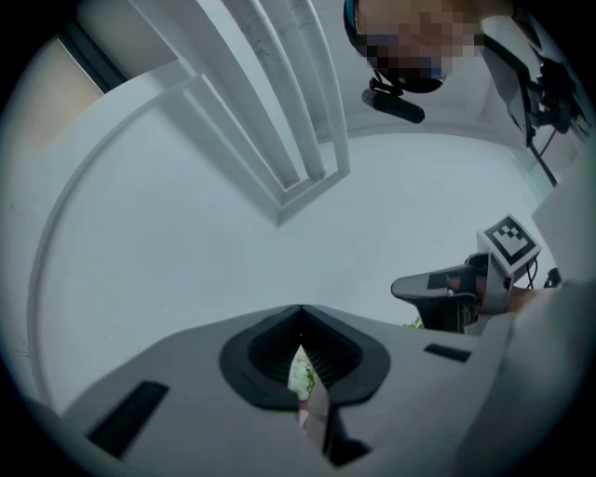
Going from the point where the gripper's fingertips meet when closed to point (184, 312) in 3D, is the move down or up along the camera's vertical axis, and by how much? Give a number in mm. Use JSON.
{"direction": "down", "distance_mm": 187}

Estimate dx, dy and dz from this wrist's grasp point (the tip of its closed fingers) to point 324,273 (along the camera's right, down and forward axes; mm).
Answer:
(125, 137, 611)

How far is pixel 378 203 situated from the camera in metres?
0.766

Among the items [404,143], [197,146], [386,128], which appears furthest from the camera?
[386,128]

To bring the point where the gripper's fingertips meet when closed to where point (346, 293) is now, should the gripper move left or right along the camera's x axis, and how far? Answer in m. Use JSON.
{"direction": "right", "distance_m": 0.224}

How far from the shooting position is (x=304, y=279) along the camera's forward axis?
74.7cm

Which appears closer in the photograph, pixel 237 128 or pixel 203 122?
pixel 203 122

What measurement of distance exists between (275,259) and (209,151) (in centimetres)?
67.0

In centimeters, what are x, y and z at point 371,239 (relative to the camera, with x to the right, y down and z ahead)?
(38.3, 1.2, 70.1)

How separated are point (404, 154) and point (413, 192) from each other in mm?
404

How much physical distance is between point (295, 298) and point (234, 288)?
325 mm

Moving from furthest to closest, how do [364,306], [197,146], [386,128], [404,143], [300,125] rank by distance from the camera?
[386,128], [404,143], [300,125], [364,306], [197,146]

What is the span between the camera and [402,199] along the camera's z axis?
0.717 metres

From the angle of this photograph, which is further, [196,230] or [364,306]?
[364,306]

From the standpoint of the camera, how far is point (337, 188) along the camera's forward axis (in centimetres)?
92.3

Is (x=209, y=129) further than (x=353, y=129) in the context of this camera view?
No

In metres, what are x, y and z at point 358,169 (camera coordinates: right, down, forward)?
(0.434, -0.507, 0.933)

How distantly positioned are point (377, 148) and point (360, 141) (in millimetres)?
197

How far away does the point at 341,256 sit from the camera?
0.725 m

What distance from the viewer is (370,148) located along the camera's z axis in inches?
38.68

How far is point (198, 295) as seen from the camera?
40.4cm

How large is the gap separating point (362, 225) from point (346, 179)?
1.294ft

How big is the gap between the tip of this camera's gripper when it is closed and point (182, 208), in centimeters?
49.0

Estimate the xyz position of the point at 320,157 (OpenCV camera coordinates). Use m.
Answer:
(0.147, -0.547, 0.880)

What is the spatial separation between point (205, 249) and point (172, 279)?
155 mm

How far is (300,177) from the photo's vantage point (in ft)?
3.535

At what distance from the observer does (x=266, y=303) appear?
2.506 ft
